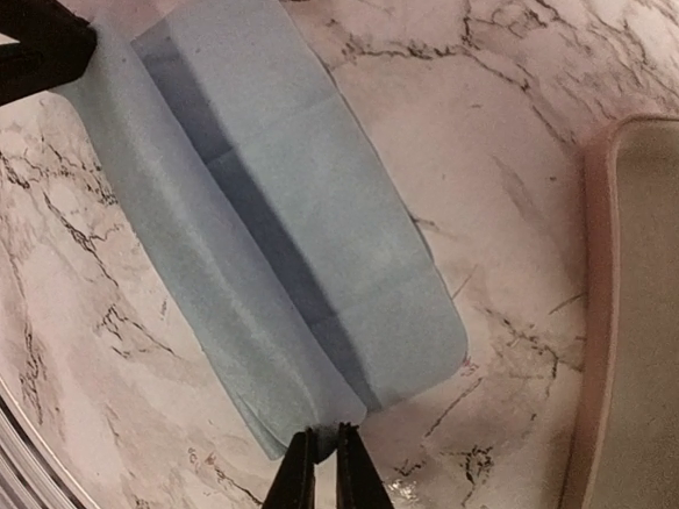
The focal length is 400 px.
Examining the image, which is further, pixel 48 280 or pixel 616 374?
pixel 48 280

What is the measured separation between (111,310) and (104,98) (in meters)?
0.067

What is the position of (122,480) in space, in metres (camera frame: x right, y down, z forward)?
(-0.079, 0.084, 0.117)

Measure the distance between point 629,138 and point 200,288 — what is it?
0.123m

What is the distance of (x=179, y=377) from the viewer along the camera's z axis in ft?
0.367

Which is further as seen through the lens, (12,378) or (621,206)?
(12,378)

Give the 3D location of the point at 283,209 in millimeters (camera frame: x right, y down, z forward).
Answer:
(-15, -12, 106)

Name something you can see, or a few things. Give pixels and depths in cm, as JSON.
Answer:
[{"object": "light blue cloth", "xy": [272, 202], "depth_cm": 10.6}, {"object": "pink-rimmed case", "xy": [638, 318], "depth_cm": 9.3}]

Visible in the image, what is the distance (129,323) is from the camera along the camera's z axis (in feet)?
0.371

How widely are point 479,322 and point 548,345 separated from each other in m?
0.022

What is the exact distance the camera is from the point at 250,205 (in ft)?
0.350

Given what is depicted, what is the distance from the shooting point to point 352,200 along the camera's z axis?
0.104 metres

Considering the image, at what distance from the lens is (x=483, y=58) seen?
98 mm

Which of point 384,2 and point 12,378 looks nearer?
point 384,2

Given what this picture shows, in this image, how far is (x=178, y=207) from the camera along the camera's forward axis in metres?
0.100

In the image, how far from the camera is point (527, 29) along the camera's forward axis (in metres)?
0.096

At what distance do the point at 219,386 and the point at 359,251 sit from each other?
0.057m

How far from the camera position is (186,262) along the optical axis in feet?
0.340
